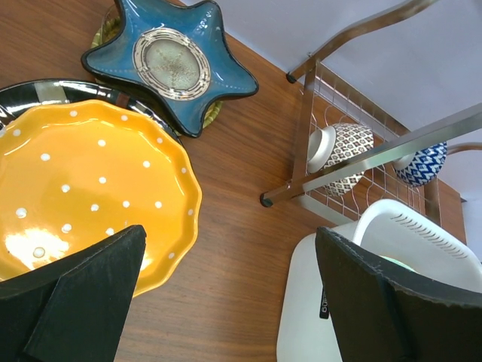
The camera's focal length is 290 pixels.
Are the gripper's fingertips right or left of the orange plate at (91, 169) from this viewpoint? Right
The orange plate at (91, 169) is where the blue star-shaped plate at (169, 52) has to end up. Which way does it move, left or right? Left
Using the blue star-shaped plate at (169, 52) as the origin, is the orange plate at (91, 169) up or down along the image's vertical axis? Down
